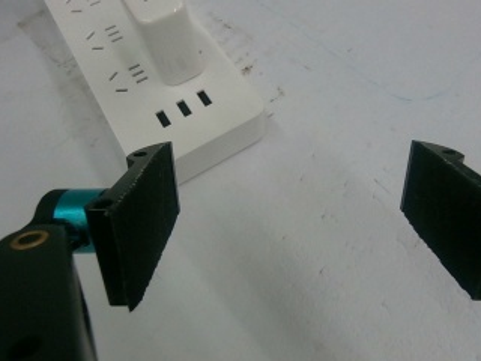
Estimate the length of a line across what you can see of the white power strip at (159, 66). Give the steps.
Real size ≈ 8.3 cm
Opposite edges: (98, 99), (211, 39)
Size in the image = sqrt((211 - 98)^2 + (99 - 39)^2) = 128 px
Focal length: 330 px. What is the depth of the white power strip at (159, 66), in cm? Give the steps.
Distance from the camera = focal length * real size / size in the image = 330 * 8.3 / 128 = 21.4 cm
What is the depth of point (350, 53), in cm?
25.6
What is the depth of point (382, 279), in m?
0.186
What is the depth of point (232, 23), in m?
0.269
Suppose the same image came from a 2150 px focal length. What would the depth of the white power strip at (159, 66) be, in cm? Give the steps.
Distance from the camera = focal length * real size / size in the image = 2150 * 8.3 / 128 = 139.4 cm
